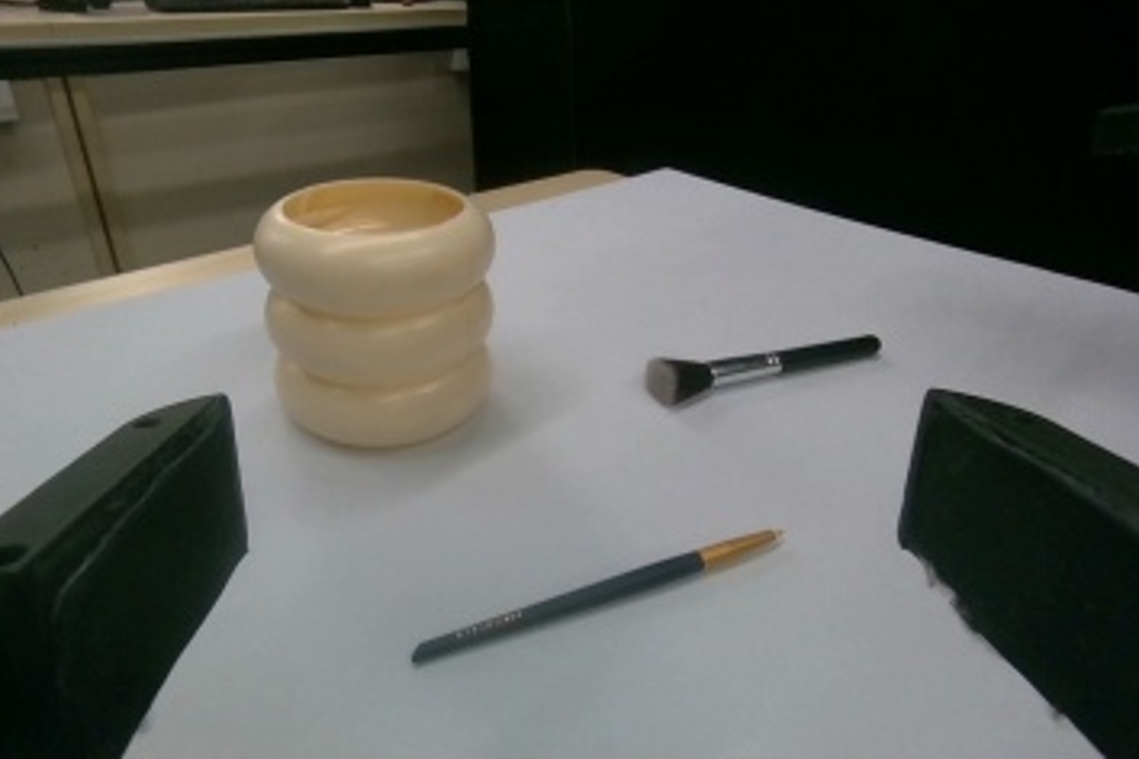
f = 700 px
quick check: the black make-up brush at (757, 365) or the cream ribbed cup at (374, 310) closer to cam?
The cream ribbed cup
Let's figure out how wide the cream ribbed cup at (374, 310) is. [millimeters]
96mm
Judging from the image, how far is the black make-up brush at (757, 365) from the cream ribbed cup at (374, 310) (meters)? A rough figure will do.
0.21m
